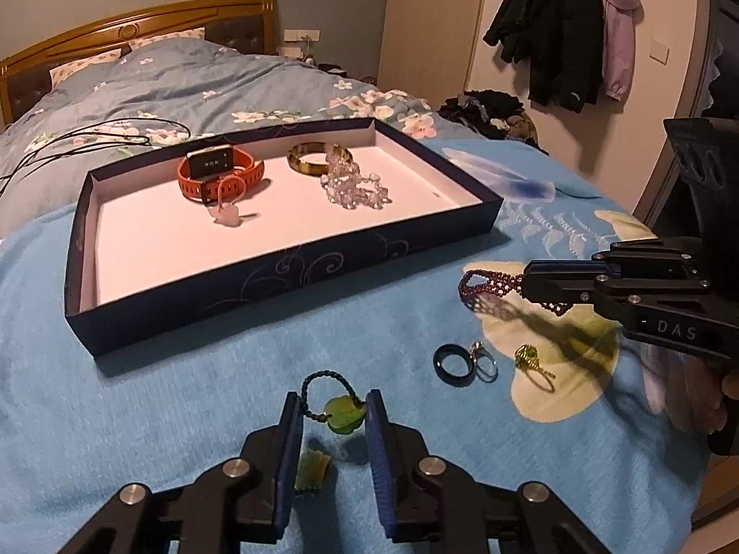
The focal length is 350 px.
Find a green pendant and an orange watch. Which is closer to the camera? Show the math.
Green pendant: pixel (347, 417), depth ~ 12.1 cm
Orange watch: pixel (204, 171), depth ~ 27.1 cm
Comparison: 12.1 < 27.1
Answer: green pendant
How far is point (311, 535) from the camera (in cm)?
10.9
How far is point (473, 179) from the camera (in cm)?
25.8
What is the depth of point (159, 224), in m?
0.227
